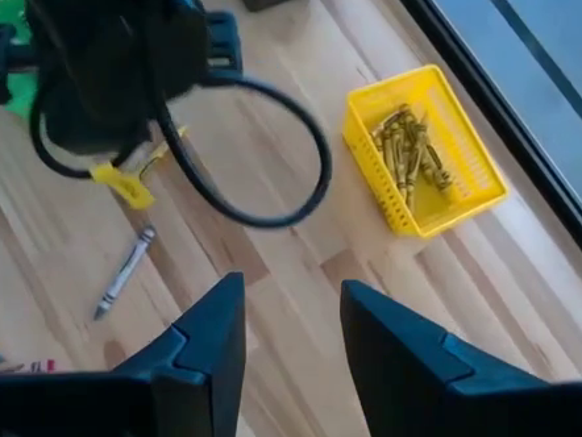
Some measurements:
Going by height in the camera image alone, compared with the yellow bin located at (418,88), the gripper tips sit lower.
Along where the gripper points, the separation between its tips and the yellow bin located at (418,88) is 37.4 centimetres.
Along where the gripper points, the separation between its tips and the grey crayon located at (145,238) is 26.0 centimetres.
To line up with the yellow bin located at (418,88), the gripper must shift right.
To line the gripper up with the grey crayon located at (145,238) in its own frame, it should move 11.8 centimetres to the left and 9.4 centimetres down.
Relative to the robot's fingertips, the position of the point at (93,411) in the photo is lower.
